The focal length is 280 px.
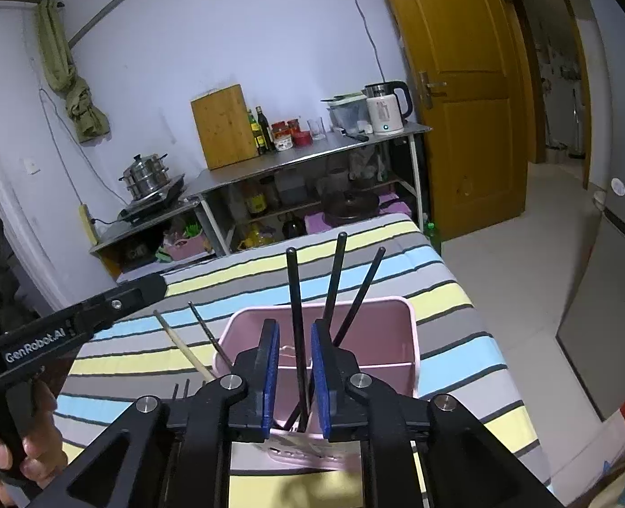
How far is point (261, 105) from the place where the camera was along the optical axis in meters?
1.373

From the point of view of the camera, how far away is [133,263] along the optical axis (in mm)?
1343

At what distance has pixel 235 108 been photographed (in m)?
1.313

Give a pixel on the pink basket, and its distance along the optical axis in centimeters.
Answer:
(384, 316), 20.4 centimeters

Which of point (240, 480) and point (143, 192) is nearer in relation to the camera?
point (240, 480)

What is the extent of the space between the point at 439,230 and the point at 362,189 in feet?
1.694

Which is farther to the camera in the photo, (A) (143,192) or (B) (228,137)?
(B) (228,137)

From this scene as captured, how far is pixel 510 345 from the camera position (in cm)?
90.2

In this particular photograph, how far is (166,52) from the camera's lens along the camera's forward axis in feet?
3.632

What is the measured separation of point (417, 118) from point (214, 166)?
1152mm

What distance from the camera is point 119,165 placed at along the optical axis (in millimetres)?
1400

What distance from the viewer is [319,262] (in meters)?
0.502

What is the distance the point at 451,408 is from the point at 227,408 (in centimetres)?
6.7

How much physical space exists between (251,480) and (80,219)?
1.532 meters

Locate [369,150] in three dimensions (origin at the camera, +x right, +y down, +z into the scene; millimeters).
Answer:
(307, -542, 1365)

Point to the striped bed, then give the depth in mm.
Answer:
[451,316], 318 mm

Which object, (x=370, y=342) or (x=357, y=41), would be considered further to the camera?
(x=357, y=41)

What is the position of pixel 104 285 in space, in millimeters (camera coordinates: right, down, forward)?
(-1156, 173, 1216)

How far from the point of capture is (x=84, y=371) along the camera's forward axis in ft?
1.241
